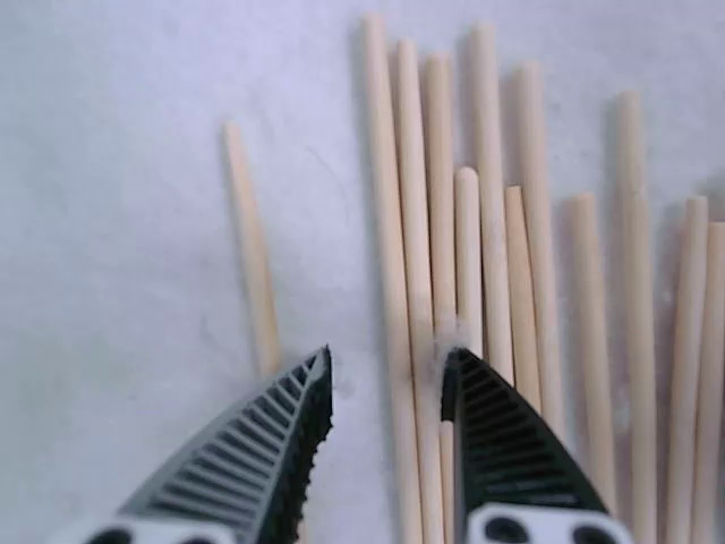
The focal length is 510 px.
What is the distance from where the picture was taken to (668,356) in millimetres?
130

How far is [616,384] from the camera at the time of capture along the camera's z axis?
0.429 ft

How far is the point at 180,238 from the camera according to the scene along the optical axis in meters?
0.129

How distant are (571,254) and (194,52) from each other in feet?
0.337

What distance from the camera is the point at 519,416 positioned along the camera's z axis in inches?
3.89

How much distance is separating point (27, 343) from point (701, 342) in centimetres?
17.2

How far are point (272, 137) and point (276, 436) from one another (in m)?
0.070

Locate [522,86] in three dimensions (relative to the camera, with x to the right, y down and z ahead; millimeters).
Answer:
(37, -44, 120)

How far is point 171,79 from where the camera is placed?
12.3cm

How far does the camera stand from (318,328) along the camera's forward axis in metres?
0.132

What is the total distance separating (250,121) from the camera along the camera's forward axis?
0.406ft

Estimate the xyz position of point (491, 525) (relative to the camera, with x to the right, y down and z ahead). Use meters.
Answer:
(0.018, 0.036, 0.074)

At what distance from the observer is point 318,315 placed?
0.131 meters

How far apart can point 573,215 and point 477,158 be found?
27 millimetres

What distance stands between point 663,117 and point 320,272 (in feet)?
0.293

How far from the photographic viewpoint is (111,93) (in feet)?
0.406

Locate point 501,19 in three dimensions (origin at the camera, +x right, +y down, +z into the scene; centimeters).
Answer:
(3.2, -5.8, 11.8)

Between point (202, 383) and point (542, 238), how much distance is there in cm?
9.4
